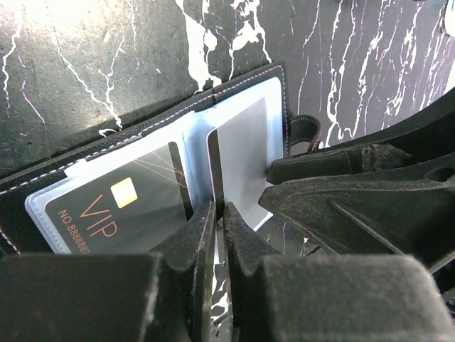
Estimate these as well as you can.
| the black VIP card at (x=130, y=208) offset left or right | 3.6 cm left |
